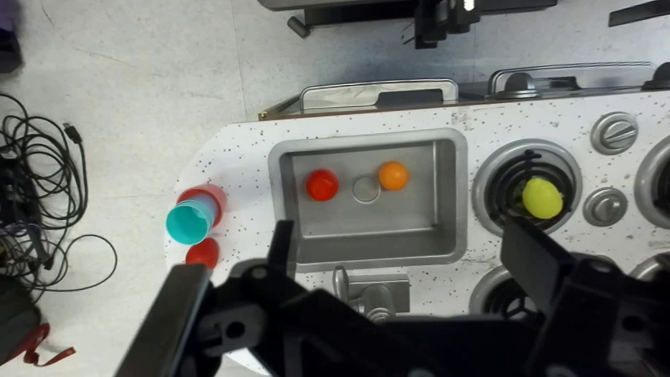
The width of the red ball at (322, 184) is 0.05 metres.
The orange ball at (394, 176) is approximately 0.04 metres in width.
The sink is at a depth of 0.58 metres.
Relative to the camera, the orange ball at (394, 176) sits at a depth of 0.53 metres.
